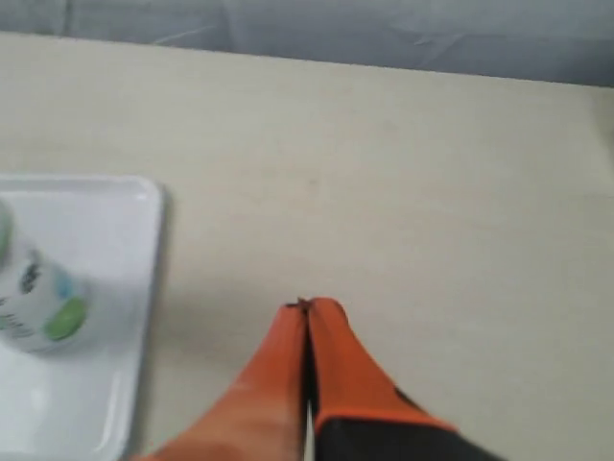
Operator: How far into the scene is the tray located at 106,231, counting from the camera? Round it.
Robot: 44 centimeters, roughly.
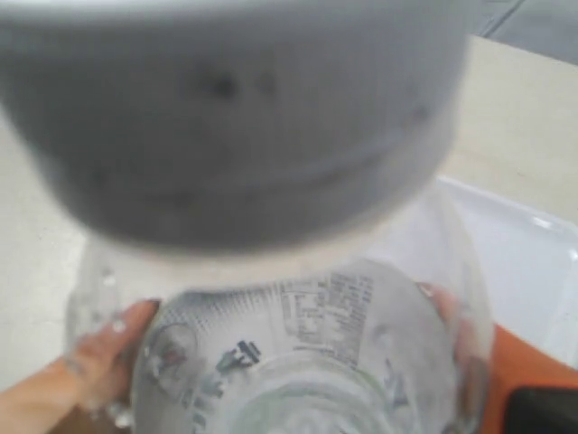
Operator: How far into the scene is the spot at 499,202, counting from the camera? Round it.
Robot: 34 centimeters, roughly.
